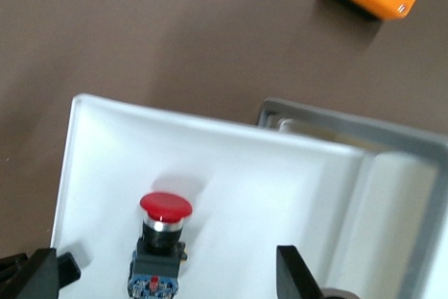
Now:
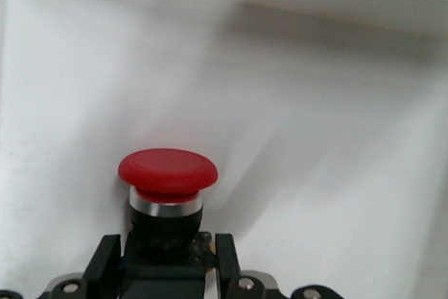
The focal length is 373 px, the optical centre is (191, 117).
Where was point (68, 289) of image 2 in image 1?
on the gripper
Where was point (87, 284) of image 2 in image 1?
on the gripper
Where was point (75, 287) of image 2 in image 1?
on the gripper
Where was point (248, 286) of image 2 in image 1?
on the gripper
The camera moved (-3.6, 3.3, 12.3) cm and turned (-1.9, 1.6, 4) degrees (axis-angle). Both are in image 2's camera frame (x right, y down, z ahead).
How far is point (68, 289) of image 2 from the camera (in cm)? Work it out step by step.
In image 1: it moves with the camera, so can't triangulate
Depth by eye ≈ 11.4 cm
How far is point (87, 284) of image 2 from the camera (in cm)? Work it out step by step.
In image 1: it moves with the camera, so can't triangulate
Depth by eye ≈ 11.8 cm
